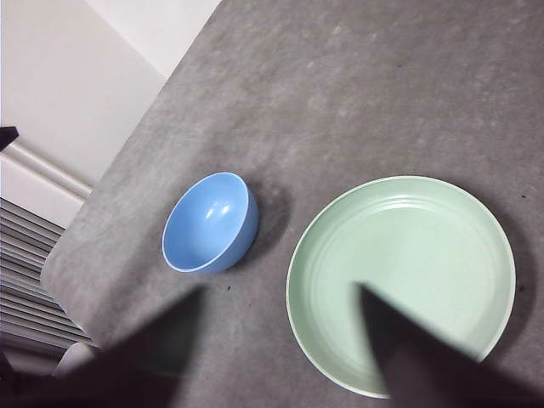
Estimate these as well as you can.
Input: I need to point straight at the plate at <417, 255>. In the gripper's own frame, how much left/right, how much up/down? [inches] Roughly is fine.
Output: right by 5in / down by 4in
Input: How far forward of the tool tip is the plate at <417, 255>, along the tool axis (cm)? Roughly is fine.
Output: 21cm
